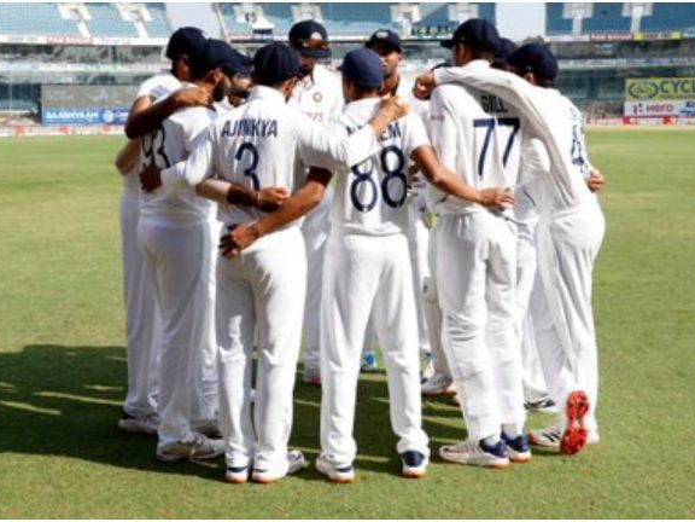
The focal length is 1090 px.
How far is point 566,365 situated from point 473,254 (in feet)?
3.56

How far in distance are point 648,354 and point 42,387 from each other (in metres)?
4.50

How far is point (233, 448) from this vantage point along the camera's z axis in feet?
18.1

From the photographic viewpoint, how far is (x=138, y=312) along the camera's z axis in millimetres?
6623

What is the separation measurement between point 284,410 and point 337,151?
1.38 m

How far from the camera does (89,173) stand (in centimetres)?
2988

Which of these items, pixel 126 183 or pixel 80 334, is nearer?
pixel 126 183

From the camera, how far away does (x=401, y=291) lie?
18.2 feet

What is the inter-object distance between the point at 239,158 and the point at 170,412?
4.96ft

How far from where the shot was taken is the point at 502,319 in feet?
19.2

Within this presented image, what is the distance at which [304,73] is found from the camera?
23.8ft

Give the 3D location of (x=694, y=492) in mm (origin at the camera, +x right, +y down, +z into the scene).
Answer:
(1672, 1114, 5277)

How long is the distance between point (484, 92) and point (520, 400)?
1.67m

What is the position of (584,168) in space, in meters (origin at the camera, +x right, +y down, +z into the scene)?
(1.37, -0.53, 6.32)

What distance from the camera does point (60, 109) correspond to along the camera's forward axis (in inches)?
2996

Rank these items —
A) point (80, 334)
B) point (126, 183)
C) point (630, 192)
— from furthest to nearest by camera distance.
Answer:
point (630, 192) > point (80, 334) > point (126, 183)

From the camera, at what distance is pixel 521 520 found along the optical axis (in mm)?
4911

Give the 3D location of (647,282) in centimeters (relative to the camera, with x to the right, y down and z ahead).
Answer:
(322, 23, 1173)

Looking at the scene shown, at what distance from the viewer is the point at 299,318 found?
557 centimetres

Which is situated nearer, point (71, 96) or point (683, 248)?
point (683, 248)

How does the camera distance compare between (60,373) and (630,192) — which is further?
(630,192)

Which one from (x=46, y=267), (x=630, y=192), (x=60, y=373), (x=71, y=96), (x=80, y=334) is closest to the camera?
(x=60, y=373)

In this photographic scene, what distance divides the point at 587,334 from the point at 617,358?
226cm
